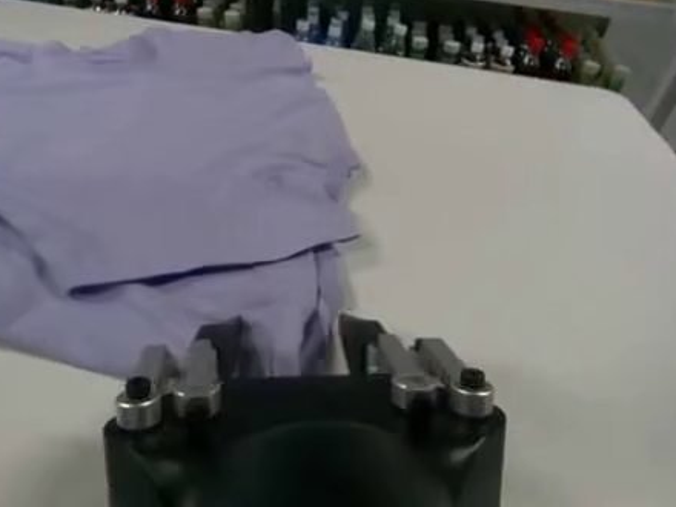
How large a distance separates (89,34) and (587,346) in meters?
0.50

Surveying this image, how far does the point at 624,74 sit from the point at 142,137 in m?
1.34

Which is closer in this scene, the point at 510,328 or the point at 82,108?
the point at 510,328

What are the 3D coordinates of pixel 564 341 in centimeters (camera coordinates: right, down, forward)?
(11.2, 4.4, 26.0)

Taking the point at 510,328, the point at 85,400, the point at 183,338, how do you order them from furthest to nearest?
1. the point at 510,328
2. the point at 183,338
3. the point at 85,400

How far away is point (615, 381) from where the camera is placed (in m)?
0.24

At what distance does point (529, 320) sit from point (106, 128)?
11.94 inches

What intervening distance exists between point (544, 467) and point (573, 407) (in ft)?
0.12

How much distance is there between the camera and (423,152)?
1.271 ft

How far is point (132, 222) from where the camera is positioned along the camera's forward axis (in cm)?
27.7

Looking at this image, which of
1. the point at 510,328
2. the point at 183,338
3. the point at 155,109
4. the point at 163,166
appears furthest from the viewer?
the point at 155,109

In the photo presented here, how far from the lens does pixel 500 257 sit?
11.95 inches

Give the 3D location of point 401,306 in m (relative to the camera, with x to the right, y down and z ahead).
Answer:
(0.032, 0.027, 0.262)

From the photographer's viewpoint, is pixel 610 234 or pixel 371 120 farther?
pixel 371 120

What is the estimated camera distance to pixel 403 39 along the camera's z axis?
4.246 feet

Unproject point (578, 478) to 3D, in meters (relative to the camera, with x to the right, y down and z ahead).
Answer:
(0.094, 0.088, 0.204)

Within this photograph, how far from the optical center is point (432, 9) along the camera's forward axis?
4.745 feet

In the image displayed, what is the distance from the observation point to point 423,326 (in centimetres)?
25.3

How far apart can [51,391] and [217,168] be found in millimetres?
178

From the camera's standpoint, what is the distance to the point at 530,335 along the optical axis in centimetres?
25.9

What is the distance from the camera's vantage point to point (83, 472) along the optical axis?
0.17 m

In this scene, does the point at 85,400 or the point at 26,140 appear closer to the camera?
the point at 85,400

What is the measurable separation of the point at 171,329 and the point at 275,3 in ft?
3.79
